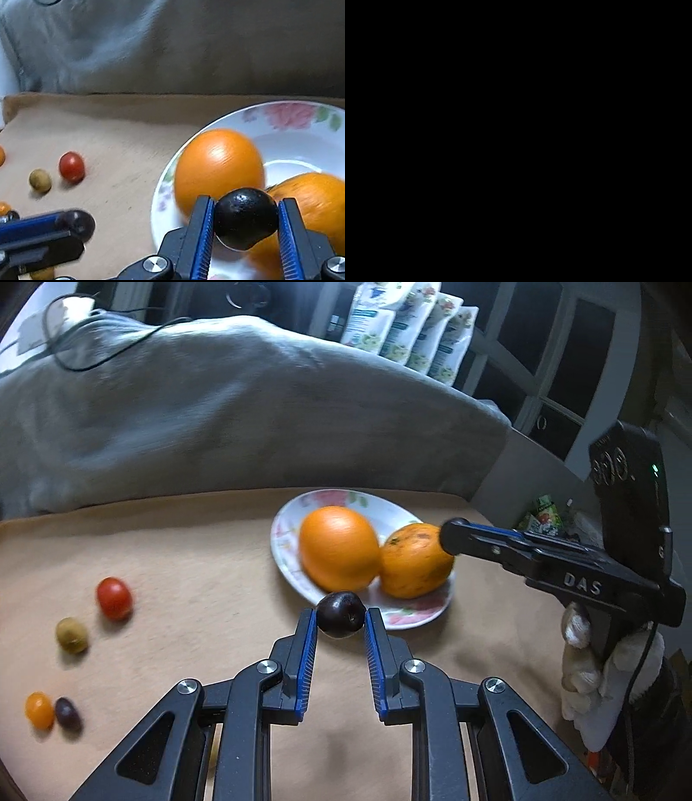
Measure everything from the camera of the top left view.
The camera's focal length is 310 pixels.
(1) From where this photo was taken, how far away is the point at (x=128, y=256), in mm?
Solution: 238 millimeters
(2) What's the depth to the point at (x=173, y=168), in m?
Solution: 0.251 meters
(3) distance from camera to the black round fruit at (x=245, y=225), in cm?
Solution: 10.8 centimeters
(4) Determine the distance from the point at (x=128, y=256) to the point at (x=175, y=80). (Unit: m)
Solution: 0.180 meters
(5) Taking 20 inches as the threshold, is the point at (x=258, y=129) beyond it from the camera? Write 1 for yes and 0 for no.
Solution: 0
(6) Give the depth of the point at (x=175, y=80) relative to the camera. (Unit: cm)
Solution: 31.9 centimeters
